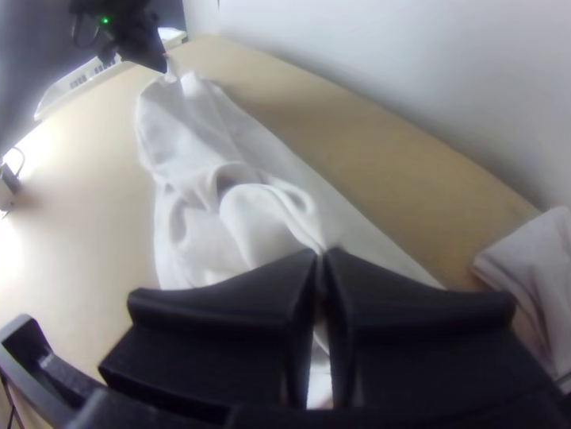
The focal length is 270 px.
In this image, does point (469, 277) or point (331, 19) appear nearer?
point (469, 277)

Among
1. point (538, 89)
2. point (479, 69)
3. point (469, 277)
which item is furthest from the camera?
point (479, 69)

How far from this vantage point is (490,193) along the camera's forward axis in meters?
0.290

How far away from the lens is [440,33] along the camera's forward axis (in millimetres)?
376

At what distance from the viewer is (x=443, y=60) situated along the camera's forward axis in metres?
0.408

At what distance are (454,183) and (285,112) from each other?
27.2 cm

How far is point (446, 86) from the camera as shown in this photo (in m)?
0.440

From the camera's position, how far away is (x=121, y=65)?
0.596m

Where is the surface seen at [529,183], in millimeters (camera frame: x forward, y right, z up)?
(393, 499, 48)

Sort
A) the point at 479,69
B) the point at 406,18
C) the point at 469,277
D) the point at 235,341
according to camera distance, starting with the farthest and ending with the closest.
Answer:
the point at 406,18 > the point at 479,69 > the point at 469,277 > the point at 235,341

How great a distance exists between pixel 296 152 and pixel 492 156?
0.425 meters

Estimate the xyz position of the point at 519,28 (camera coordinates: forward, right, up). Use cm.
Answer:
(24.3, 38.6, 30.5)

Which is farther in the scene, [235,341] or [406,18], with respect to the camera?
[406,18]

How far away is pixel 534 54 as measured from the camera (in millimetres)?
251

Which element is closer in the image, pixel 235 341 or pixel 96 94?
pixel 235 341

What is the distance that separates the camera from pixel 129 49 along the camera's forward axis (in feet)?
0.934

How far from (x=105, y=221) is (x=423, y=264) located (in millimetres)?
381

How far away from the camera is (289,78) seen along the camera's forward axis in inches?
18.65

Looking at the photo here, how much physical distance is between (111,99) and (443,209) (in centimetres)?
68.1

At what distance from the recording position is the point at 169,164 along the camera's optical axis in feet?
0.977

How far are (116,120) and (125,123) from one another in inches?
1.58

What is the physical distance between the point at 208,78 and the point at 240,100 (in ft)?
0.439

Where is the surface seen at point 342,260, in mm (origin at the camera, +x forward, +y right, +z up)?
(79, 17, -14)
